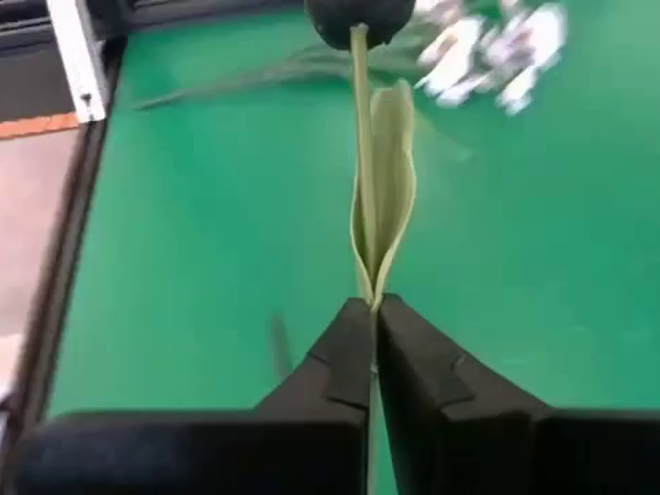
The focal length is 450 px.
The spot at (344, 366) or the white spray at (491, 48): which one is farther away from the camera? The white spray at (491, 48)
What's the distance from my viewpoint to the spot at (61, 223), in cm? 27.2 cm
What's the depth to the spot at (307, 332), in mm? 224 mm
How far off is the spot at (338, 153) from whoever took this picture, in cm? 27.8 cm
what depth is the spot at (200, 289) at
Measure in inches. 9.5 in
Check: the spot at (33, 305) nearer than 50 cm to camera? Yep
